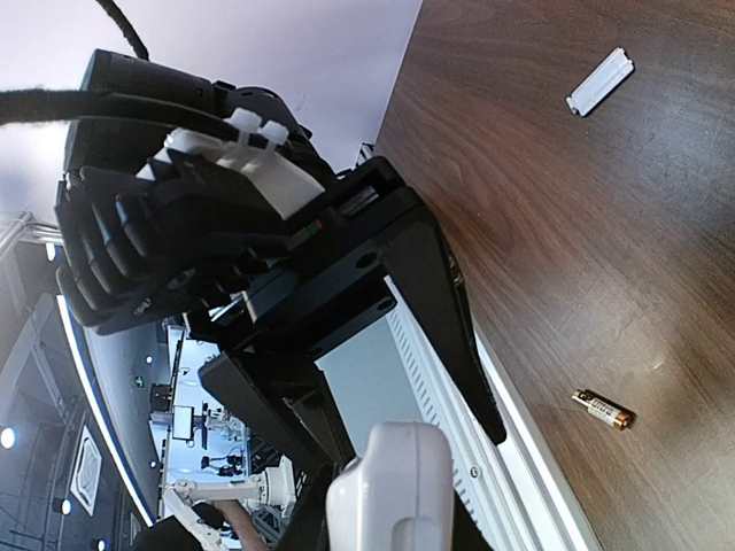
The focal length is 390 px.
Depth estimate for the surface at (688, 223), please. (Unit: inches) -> Approximately 6.4 in.
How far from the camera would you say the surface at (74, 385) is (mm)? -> Its depth is about 3564 mm.
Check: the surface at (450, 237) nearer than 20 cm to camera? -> No.
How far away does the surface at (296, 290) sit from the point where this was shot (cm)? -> 12.6 cm from the camera.
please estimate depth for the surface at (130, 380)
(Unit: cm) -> The surface at (130, 380) sits about 434.6 cm away.
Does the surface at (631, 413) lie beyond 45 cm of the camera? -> No.
